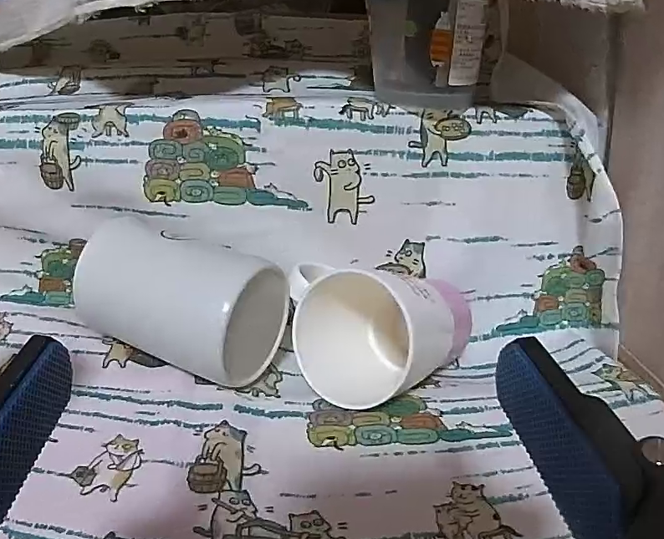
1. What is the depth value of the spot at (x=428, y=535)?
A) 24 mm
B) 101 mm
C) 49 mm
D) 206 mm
D) 206 mm
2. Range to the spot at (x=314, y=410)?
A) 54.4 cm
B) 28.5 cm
B) 28.5 cm
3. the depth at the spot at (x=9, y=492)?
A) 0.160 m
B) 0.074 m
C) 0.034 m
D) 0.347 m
B) 0.074 m
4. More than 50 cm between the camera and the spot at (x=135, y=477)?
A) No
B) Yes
A) No
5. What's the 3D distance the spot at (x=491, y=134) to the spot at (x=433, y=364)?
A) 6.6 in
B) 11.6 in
A) 6.6 in
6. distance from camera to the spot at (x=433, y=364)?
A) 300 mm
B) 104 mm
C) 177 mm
A) 300 mm
